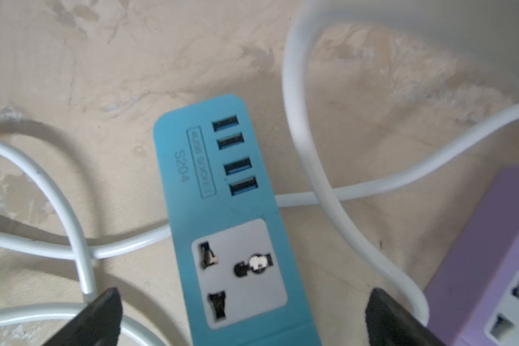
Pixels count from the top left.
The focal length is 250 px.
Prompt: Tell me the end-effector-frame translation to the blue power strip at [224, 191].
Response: left: 1.0 centimeters, then up: 2.9 centimeters, then forward: 3.1 centimeters

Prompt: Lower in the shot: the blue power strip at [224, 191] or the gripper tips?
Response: the gripper tips

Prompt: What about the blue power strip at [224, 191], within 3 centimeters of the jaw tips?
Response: no

